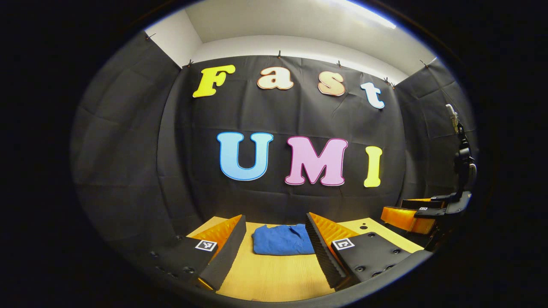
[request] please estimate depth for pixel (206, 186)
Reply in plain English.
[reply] Approximately 80.0 cm.
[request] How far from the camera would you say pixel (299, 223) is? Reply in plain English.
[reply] 76.7 cm.
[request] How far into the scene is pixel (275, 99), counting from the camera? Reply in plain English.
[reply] Its depth is about 79.2 cm.
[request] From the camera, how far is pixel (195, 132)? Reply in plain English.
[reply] Close to 80.9 cm.
